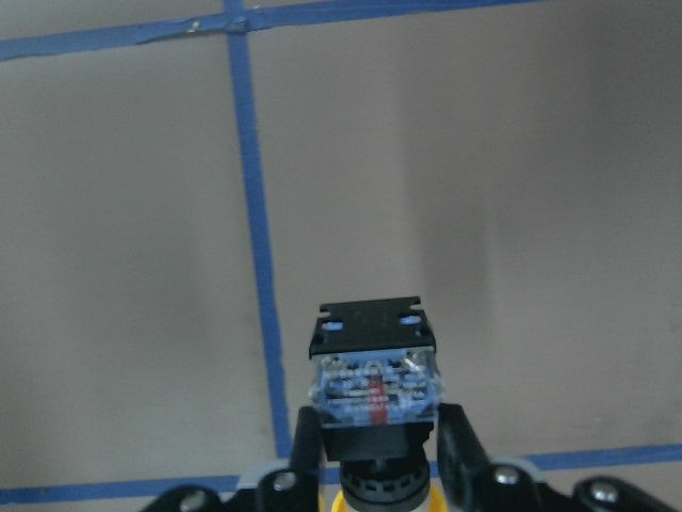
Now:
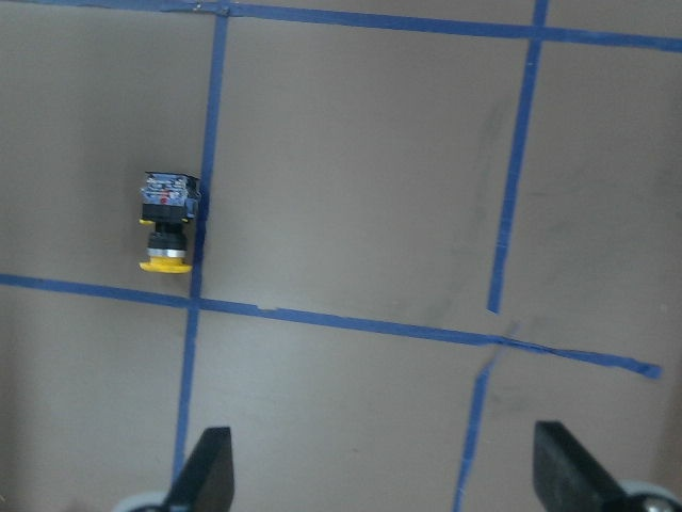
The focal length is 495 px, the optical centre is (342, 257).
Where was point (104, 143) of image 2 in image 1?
[92, 267]
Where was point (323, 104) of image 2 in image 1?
[426, 141]
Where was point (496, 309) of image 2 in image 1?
out of view
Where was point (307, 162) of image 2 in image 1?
[417, 236]
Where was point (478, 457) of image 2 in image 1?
out of view
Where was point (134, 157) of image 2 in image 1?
[143, 279]
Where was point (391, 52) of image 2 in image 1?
[521, 40]
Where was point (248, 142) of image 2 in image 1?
[318, 223]
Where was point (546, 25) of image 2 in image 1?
out of view
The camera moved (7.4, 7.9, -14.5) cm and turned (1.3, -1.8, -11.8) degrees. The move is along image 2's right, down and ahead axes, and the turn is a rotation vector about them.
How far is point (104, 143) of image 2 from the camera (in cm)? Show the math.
Same point in image 1: (92, 267)
Lens distortion: small
Corrected for the turn = (92, 267) rotated by (-1.3, 1.8, 11.8) degrees = (113, 229)
Shift in y = 229 - 143 = 86 px
Pixels from centre = 229 - 257 = -28 px
Depth = (focal length · move down - pixels from centre · move ahead) / shift = (495 · 7.9 - (-28) · (-14.5)) / 86 = (3910.5 - 406) / 86 = 3504.5 / 86 = 40.8 cm
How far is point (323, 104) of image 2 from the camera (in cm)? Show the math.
Same point in image 1: (426, 141)
Lens distortion: small
Corrected for the turn = (426, 141) rotated by (-1.3, 1.8, 11.8) degrees = (462, 173)
Shift in x = 462 - 323 = 139 px
Pixels from centre = 462 - 342 = 120 px
Depth = (focal length · move right - pixels from centre · move ahead) / shift = (495 · 7.4 - 120 · (-14.5)) / 139 = (3663 - (-1740)) / 139 = 5403 / 139 = 38.9 cm
